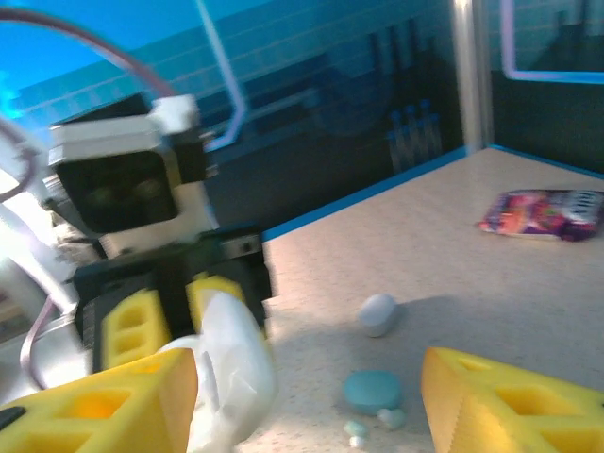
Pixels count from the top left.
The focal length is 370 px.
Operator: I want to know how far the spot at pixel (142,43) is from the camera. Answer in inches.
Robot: It's 24.4 in away.
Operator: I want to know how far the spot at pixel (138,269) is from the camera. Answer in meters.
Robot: 0.172 m or so.
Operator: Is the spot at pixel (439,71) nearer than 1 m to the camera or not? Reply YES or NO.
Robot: YES
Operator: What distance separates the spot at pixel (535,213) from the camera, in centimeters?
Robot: 51.1 cm, roughly.
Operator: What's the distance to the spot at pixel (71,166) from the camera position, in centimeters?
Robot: Its depth is about 12.9 cm.
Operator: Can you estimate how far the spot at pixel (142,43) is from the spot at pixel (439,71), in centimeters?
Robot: My estimate is 59.2 cm.
